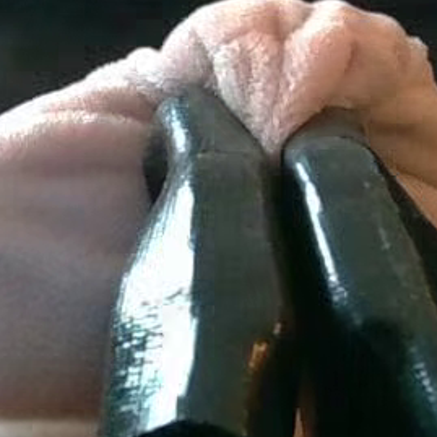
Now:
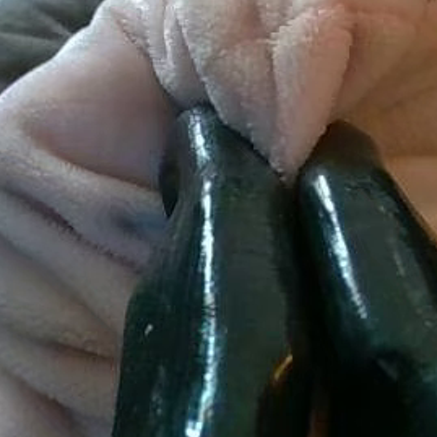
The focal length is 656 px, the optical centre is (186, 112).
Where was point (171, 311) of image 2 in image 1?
on the gripper
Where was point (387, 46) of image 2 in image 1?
moved
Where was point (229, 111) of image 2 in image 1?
moved
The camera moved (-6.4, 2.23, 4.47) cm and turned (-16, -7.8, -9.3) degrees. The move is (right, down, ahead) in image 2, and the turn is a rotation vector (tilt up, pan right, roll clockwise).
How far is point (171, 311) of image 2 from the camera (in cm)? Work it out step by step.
Match in image 1: it moves with the camera, so can't triangulate
Estimated depth ≈ 5.9 cm
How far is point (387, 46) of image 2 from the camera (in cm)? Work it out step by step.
Match in image 1: it moved, so can't triangulate
Estimated depth ≈ 9.2 cm
